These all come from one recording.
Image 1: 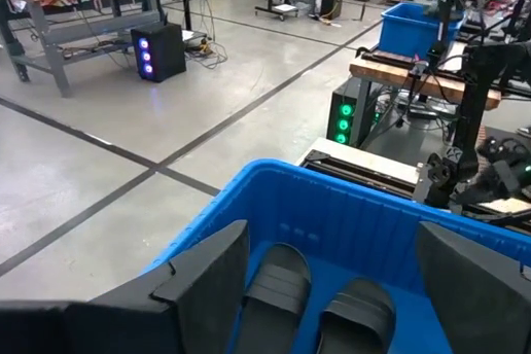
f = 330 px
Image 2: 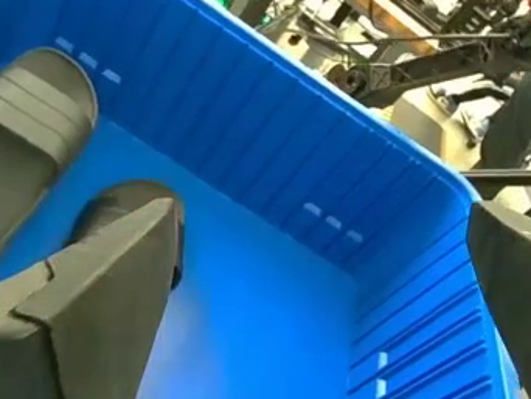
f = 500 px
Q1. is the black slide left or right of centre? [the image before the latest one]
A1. Right

